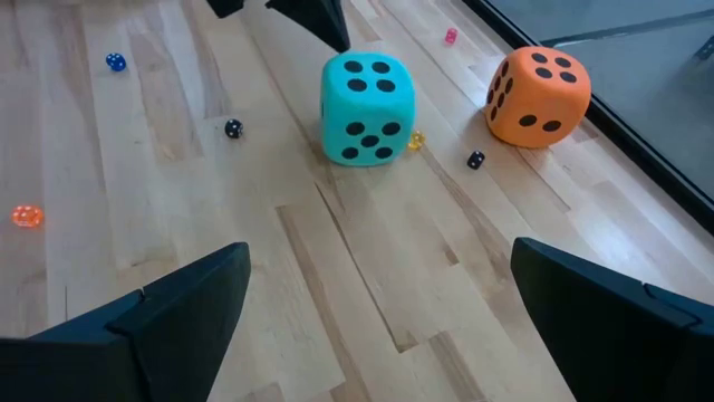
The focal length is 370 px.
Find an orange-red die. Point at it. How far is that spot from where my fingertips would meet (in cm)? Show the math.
Where the fingertips would meet: at (390, 261), depth: about 10.9 cm
Orange-red die: at (539, 95), depth: about 35.5 cm
Forward = object depth - fingertip depth = 35.5 - 10.9 = 24.6 cm
Right of the fingertips: about 17.0 cm
Down from the fingertips: about -12.0 cm
Straight-line distance = sqrt(forward^2 + right^2 + down^2) = sqrt(24.6^2 + 17.0^2 + (-12.0)^2) = 32.2 cm
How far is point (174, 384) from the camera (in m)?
0.07
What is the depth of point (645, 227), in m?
0.37
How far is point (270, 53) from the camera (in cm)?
45.2
